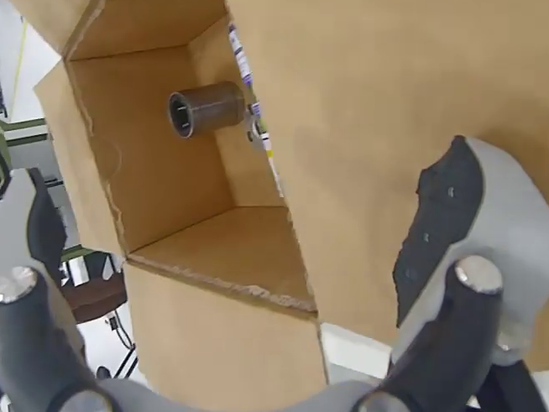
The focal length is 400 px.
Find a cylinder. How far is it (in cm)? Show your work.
Pixel: (216, 106)
Endpoints: (169, 118), (243, 98)
Size in pixels = sqrt((243 - 169)**2 + (118 - 98)**2) = 77 px
Physical size ~ 8.2 cm
Depth = focal length * physical size / size in pixels = 400 * 8.2 / 77 = 42.6 cm
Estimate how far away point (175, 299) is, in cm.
33.9
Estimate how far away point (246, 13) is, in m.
0.172
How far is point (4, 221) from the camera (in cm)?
9.6
